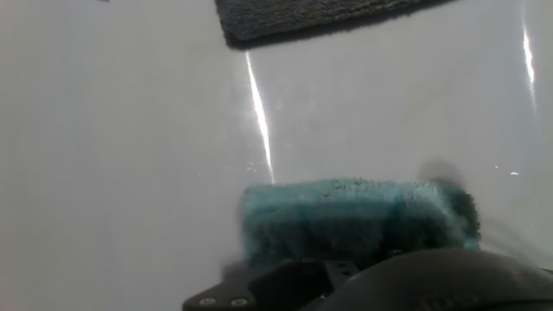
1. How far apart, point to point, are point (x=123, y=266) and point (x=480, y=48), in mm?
approx 260 mm
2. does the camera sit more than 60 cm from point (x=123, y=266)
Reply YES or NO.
NO
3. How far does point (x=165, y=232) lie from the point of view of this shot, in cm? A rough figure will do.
I'd estimate 24 cm.
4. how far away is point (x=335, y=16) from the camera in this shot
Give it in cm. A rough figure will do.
22 cm, roughly.
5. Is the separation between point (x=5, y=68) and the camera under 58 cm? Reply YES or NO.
YES
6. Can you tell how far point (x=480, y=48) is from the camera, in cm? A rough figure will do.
Estimated at 25 cm.
